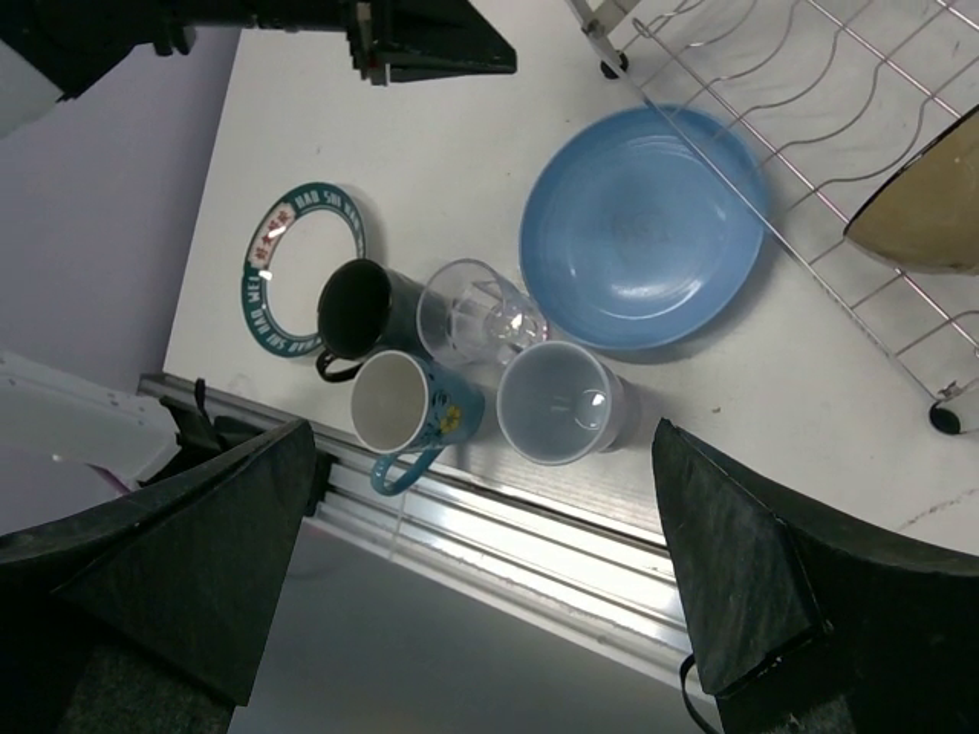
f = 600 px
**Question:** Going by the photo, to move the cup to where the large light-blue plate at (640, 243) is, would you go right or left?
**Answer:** right

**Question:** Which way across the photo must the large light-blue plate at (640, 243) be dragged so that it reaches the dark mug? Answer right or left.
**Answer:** left

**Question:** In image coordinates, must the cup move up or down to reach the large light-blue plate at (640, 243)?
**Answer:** up

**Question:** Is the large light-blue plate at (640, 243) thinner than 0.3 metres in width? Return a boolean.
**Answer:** true

